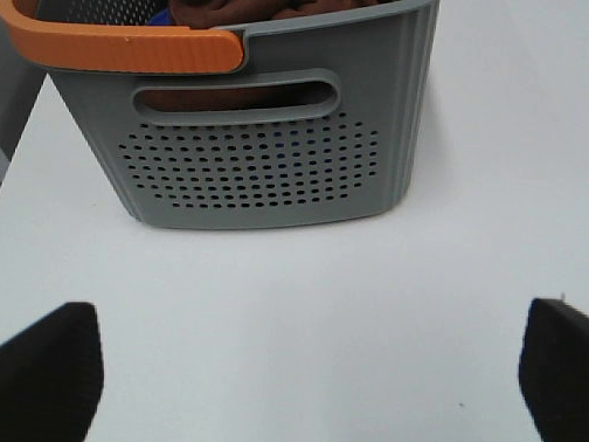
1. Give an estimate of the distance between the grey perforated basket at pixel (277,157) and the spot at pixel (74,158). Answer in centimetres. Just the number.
23.3
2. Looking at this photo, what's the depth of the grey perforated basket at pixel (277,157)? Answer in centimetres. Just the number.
37.8
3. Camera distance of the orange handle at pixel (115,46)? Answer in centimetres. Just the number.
30.2
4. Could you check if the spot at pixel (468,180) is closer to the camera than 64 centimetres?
yes
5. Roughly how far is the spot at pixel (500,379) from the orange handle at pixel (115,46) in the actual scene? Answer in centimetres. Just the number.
30.2
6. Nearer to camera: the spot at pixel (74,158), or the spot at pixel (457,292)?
spot at pixel (457,292)
